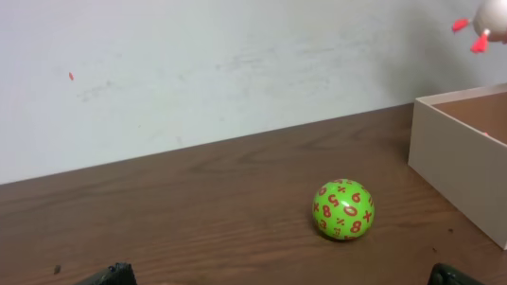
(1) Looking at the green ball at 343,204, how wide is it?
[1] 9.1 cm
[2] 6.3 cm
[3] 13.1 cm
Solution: [2] 6.3 cm
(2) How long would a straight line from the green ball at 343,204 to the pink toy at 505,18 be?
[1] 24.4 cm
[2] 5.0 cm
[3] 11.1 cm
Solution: [1] 24.4 cm
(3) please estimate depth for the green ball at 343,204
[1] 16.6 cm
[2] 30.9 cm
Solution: [2] 30.9 cm
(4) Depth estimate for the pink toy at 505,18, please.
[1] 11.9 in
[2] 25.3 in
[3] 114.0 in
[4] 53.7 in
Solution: [1] 11.9 in
